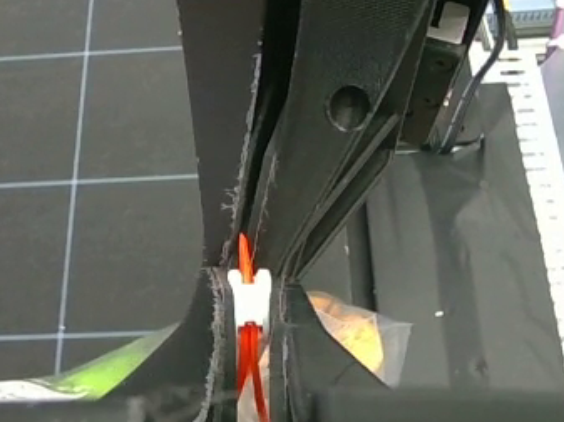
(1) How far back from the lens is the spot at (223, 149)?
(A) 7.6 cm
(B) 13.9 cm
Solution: B
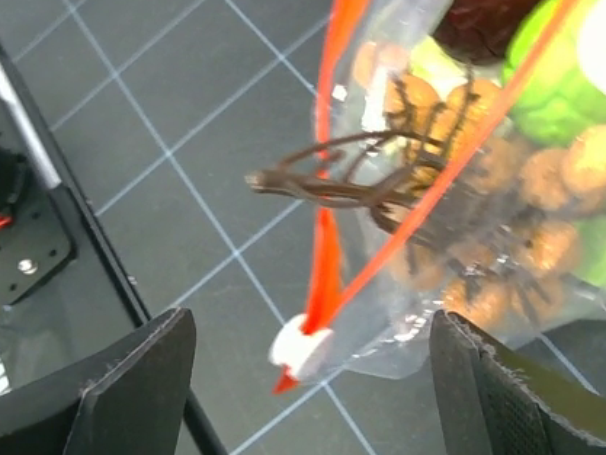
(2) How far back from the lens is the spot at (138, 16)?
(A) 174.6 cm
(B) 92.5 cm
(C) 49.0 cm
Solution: C
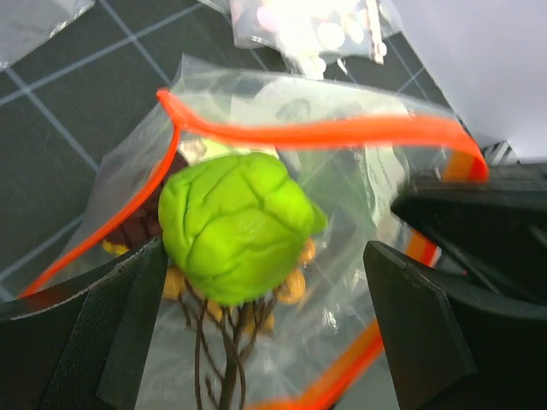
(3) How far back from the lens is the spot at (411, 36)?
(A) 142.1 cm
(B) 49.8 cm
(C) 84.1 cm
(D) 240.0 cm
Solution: B
